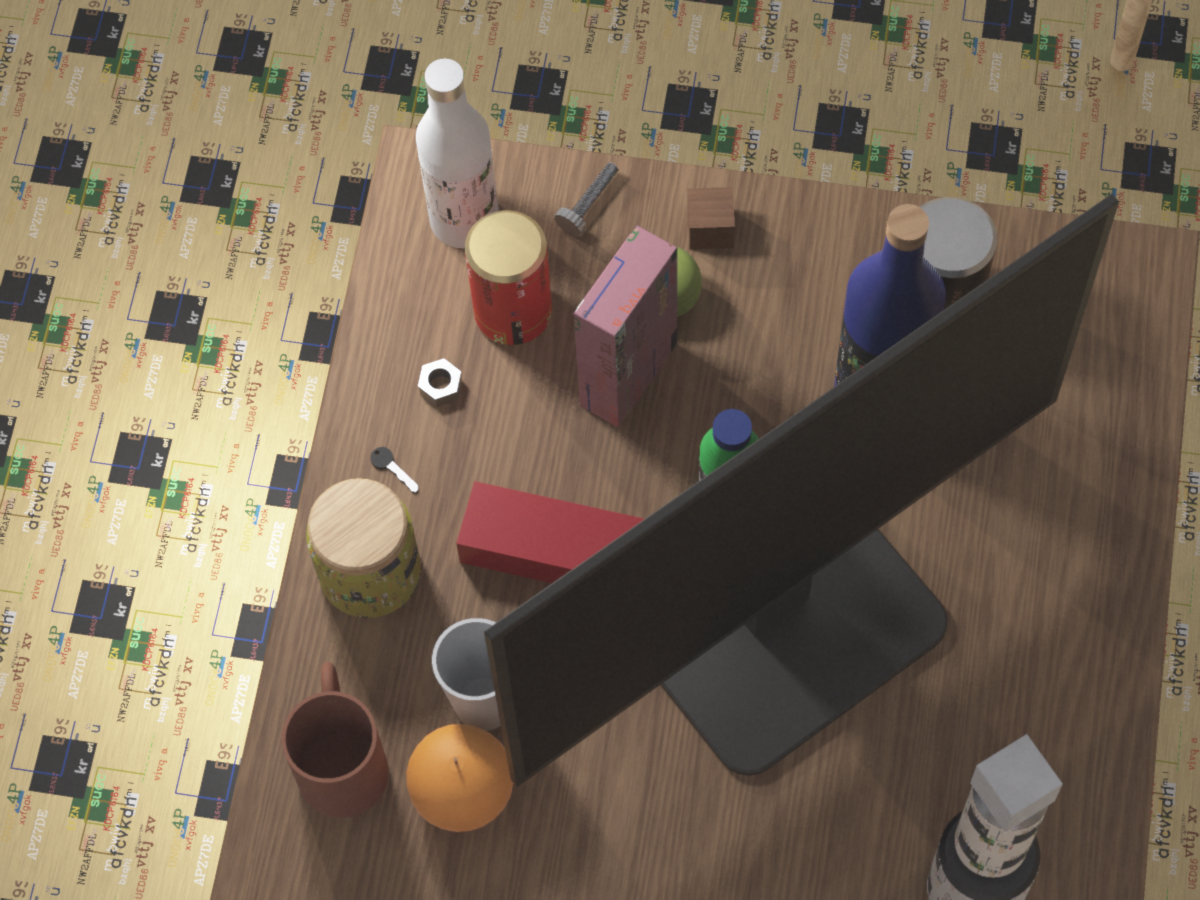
- the block at pixel (533,532) distance from viewpoint (meters): 2.16
- d(the bolt at pixel (576,215), pixel (465,439)) (meters): 0.22
- pixel (766,588) camera distance (meters): 2.02
- pixel (592,370) depth (meters): 2.16
